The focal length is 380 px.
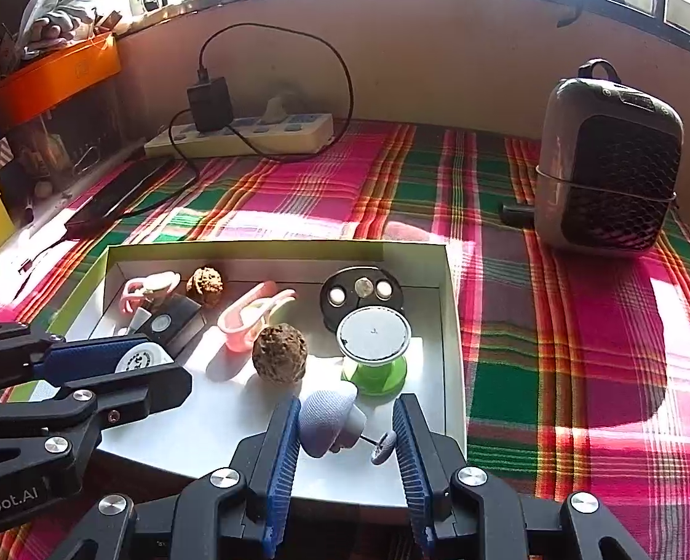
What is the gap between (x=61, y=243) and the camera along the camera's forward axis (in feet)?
1.091

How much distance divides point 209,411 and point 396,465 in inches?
3.93

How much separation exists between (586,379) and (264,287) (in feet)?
0.650

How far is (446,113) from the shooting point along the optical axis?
0.456 meters

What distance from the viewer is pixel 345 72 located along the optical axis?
454 mm

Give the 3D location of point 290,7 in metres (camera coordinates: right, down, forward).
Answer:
(-0.071, -0.367, 0.406)

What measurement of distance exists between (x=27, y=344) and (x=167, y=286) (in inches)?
4.47

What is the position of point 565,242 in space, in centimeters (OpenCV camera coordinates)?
(16.1, -3.0, 24.3)

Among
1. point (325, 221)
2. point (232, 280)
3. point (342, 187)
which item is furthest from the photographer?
point (342, 187)

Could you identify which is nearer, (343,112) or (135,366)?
(135,366)

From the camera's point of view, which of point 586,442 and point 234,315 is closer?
point 586,442

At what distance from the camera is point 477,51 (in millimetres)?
385

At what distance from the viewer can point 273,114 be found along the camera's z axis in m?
0.436

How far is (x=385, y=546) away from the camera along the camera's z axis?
5.04 inches

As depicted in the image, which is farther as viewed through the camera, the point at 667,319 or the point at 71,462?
the point at 667,319

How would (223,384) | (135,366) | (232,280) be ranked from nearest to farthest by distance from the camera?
(135,366) < (223,384) < (232,280)

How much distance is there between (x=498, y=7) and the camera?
0.336 metres

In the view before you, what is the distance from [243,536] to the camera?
6.2 cm

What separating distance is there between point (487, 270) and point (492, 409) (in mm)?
107

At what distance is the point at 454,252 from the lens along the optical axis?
0.263m

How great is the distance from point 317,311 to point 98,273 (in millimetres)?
166

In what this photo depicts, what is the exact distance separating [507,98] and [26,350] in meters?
0.523

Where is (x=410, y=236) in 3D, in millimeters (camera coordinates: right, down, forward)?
(48, -33, 277)
